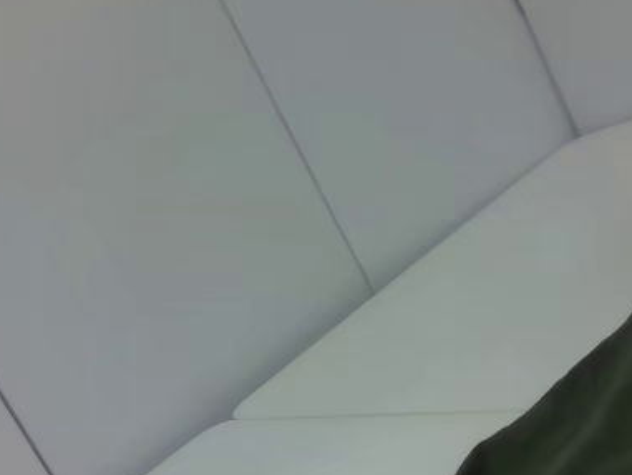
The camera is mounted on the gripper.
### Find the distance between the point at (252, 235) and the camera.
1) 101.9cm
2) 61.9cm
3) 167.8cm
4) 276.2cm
1) 101.9cm

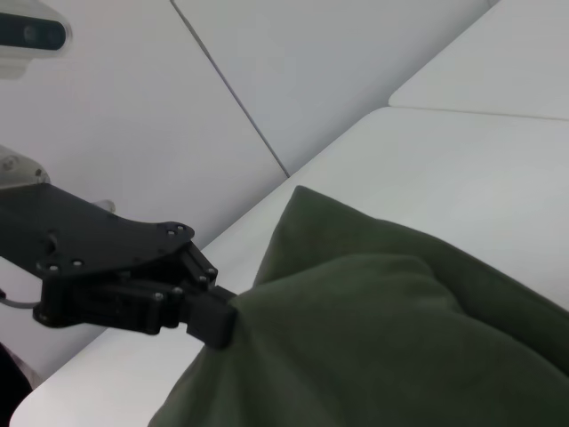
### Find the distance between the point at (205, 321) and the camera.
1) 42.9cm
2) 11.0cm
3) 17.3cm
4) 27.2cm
4) 27.2cm

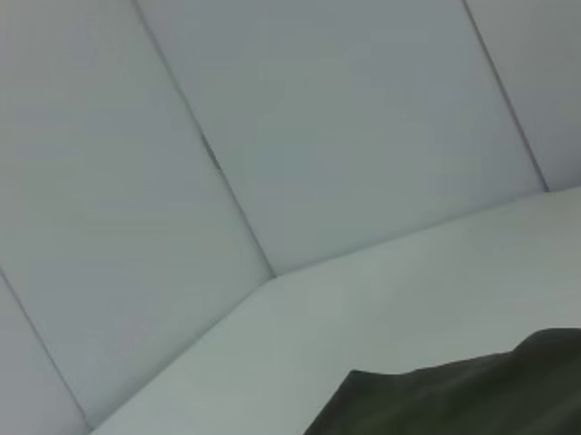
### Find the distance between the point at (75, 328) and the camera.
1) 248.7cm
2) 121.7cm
2) 121.7cm

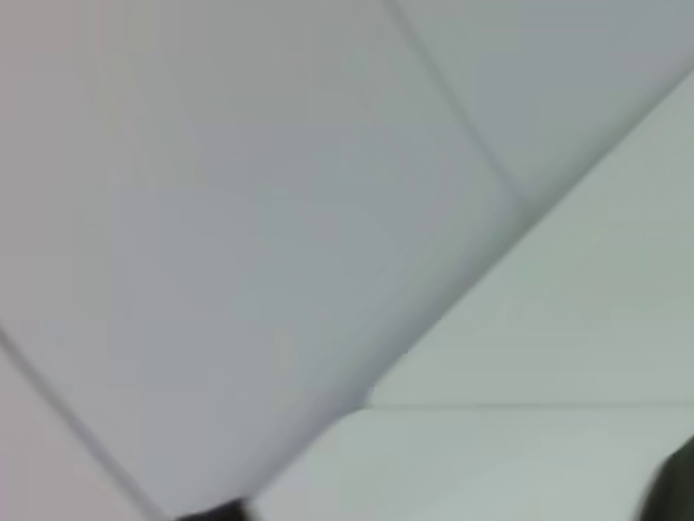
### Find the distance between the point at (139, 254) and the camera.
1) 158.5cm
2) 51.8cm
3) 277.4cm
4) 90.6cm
4) 90.6cm

